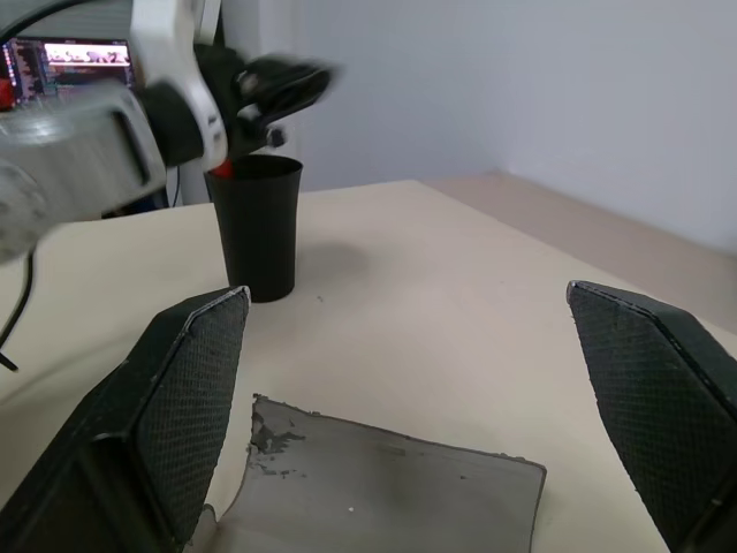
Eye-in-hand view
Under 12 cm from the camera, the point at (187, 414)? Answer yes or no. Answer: yes
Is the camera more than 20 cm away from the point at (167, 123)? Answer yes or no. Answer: yes
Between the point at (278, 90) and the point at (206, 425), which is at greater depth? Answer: the point at (278, 90)
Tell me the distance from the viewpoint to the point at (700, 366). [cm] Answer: 6 cm
